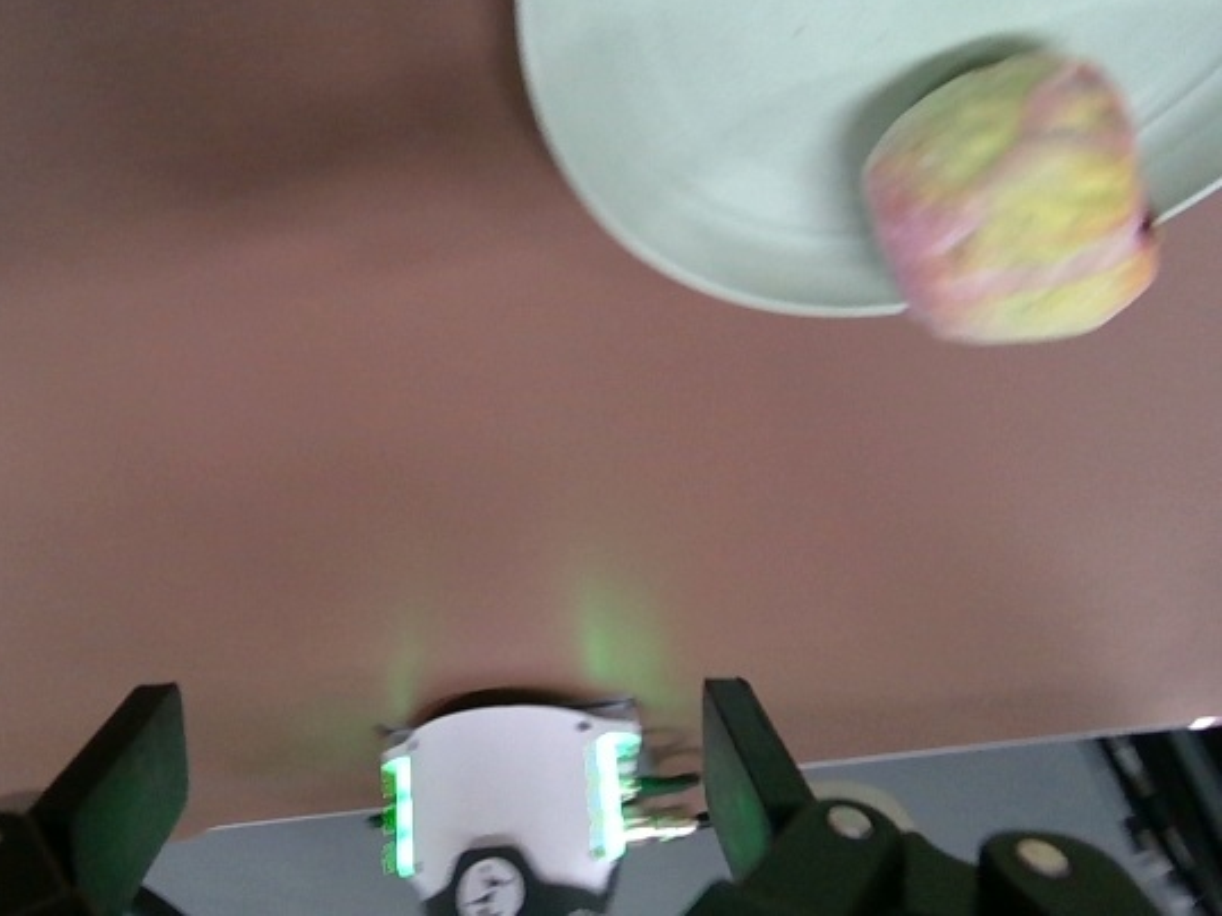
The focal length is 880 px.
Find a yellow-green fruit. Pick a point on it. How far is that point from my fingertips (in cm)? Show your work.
Where the fingertips would meet: pixel (444, 695), depth: about 16.4 cm
Yellow-green fruit: pixel (1010, 193), depth: about 21.7 cm
Forward = object depth - fingertip depth = 21.7 - 16.4 = 5.3 cm
Right of the fingertips: about 13.8 cm
Down from the fingertips: about -10.5 cm
Distance = sqrt(forward^2 + right^2 + down^2) = sqrt(5.3^2 + 13.8^2 + (-10.5)^2) = 18.1 cm
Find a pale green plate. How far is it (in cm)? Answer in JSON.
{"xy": [724, 80], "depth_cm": 25.2}
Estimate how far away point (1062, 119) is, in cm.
21.7
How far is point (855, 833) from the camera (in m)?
0.10
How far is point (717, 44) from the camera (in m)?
0.24
